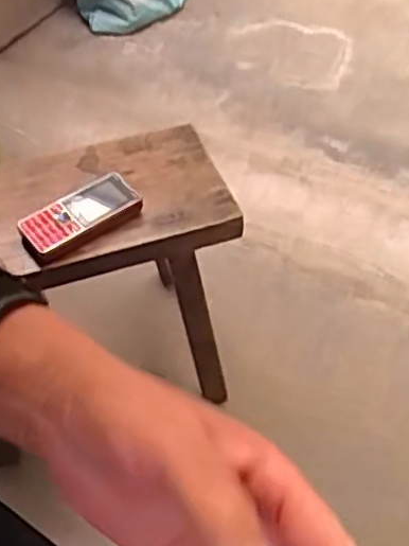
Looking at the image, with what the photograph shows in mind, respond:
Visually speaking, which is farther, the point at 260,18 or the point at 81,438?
the point at 260,18

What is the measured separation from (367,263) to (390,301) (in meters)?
0.084

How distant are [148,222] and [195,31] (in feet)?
3.599

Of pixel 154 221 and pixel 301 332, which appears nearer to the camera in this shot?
pixel 154 221

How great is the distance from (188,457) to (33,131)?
47.54 inches

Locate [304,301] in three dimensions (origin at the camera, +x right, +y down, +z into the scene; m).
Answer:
(0.151, 0.044, 1.022)

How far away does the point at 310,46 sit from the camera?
5.307ft

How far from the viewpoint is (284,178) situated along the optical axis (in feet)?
4.128

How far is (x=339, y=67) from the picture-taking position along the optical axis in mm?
1554

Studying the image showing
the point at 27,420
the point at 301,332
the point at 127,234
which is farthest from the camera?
the point at 301,332

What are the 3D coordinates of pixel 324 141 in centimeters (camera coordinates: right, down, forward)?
(24.2, -26.4, 138.2)

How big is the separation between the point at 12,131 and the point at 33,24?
1.585ft

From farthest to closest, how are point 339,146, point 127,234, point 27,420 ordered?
point 339,146 → point 127,234 → point 27,420

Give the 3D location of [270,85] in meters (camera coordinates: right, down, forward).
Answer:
(0.152, -0.431, 1.581)

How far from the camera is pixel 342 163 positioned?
1.318 meters

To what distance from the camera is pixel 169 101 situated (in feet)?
4.968

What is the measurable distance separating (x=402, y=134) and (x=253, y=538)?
1.284 meters

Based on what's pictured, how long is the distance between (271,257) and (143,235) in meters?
0.445

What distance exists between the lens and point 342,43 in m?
1.607

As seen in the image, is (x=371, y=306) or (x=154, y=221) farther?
(x=371, y=306)

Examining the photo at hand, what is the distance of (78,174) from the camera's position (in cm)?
77.6

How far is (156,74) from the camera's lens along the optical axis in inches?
61.00

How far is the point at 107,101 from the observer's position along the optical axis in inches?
56.92
